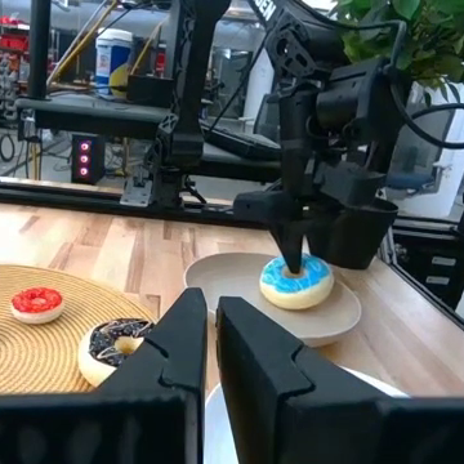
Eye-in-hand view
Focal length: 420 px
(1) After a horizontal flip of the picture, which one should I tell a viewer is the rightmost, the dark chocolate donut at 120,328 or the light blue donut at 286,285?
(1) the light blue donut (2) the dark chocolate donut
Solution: (2) the dark chocolate donut
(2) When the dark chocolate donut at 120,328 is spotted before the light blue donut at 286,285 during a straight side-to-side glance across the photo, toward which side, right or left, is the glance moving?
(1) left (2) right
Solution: (2) right
